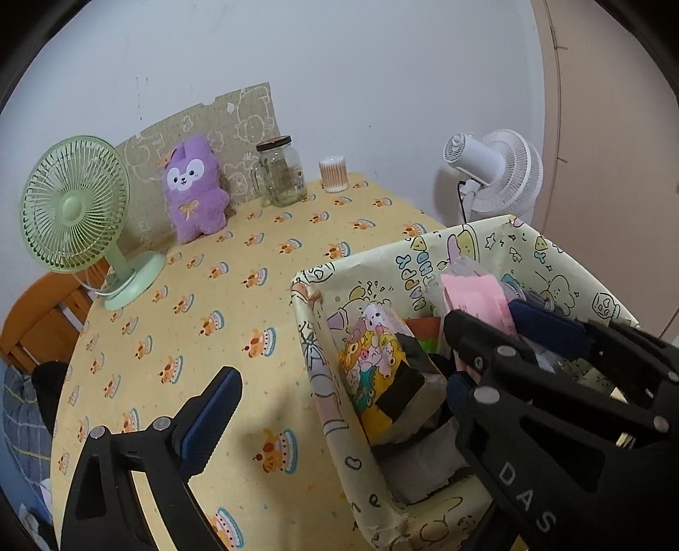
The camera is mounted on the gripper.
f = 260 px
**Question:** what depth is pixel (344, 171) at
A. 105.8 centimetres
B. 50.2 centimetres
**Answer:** B. 50.2 centimetres

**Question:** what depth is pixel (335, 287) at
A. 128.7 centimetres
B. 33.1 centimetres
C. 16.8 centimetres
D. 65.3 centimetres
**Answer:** C. 16.8 centimetres

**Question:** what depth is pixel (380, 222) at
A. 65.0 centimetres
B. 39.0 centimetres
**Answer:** B. 39.0 centimetres

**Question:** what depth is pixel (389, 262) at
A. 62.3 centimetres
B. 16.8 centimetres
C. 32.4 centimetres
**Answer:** B. 16.8 centimetres

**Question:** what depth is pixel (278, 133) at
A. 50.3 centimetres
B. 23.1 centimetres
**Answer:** A. 50.3 centimetres

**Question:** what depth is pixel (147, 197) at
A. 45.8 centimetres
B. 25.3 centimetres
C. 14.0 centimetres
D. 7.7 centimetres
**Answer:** A. 45.8 centimetres

